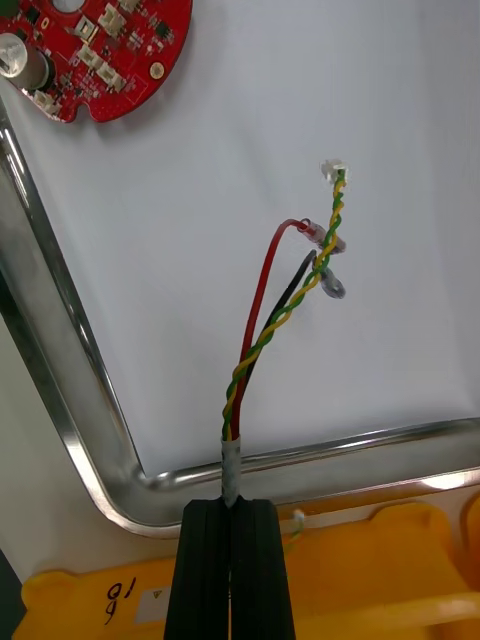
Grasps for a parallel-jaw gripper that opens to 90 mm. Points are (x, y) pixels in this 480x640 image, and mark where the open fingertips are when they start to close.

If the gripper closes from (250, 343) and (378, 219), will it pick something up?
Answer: Yes

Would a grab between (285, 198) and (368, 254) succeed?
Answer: Yes

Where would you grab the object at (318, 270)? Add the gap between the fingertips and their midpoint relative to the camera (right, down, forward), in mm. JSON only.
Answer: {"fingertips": [[286, 236], [337, 274]], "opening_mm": 31, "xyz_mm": [38, -30, 187]}

